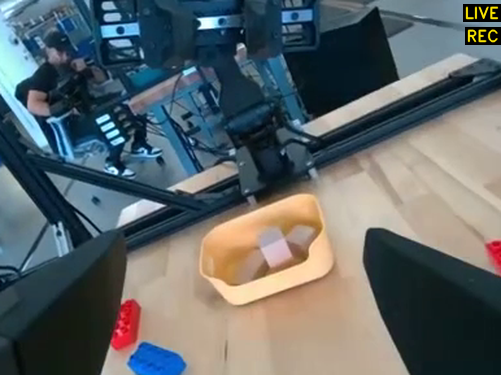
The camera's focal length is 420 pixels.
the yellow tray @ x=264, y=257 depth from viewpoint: 519 mm
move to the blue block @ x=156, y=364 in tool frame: left 72 mm, down 297 mm, forward 260 mm
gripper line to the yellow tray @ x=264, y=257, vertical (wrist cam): down 221 mm
